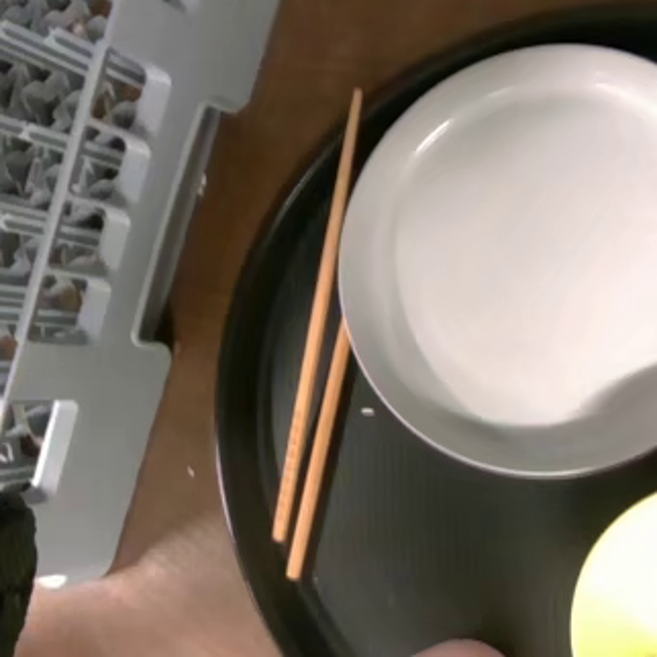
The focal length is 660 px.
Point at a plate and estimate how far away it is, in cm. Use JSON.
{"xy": [558, 276], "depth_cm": 29.8}
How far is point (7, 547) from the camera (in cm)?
8.8
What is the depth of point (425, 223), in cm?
33.5
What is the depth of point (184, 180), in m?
0.403
